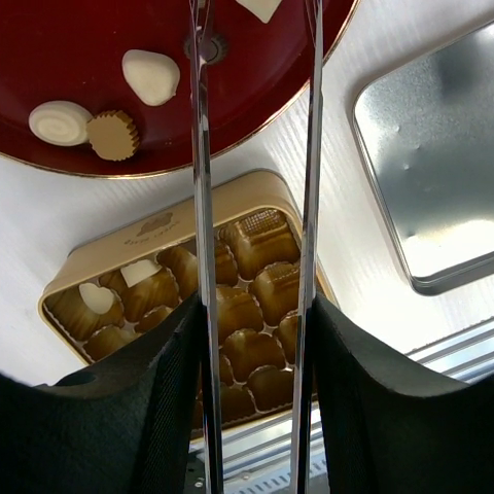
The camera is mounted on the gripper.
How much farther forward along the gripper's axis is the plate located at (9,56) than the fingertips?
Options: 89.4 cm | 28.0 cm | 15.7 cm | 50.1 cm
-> 15.7 cm
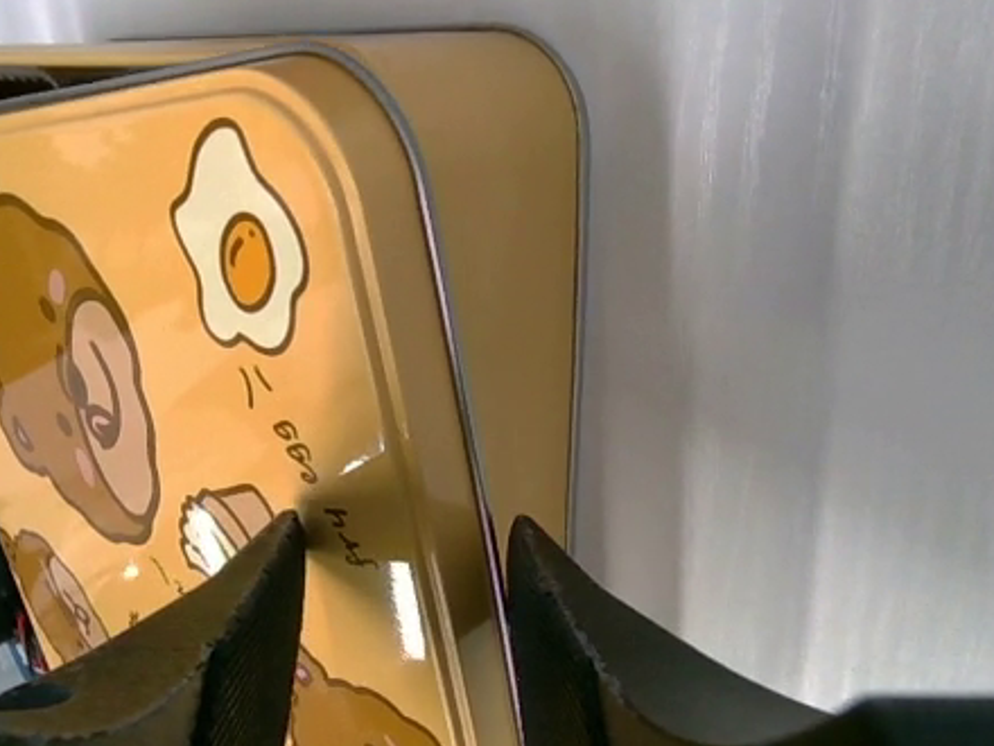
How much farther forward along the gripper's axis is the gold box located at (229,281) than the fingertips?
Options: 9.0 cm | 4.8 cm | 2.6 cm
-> 2.6 cm
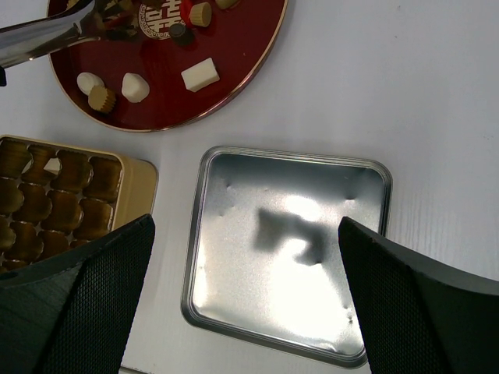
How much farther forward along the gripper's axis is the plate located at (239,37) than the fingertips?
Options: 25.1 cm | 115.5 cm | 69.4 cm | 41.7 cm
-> 25.1 cm
